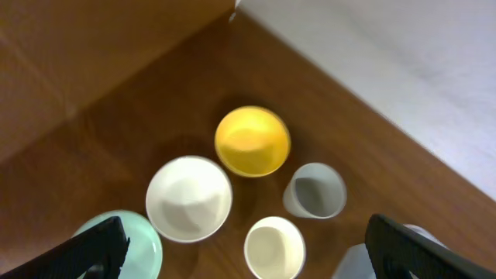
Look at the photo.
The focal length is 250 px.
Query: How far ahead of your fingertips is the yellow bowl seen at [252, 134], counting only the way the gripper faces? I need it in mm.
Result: 338mm
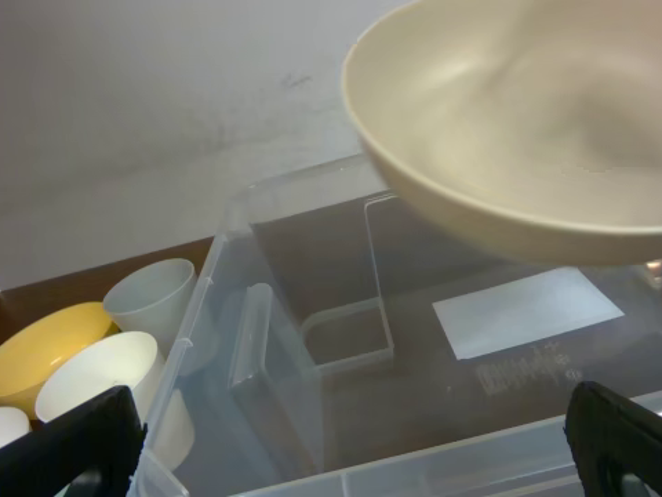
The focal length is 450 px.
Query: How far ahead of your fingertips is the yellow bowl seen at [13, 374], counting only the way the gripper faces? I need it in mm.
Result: 239mm
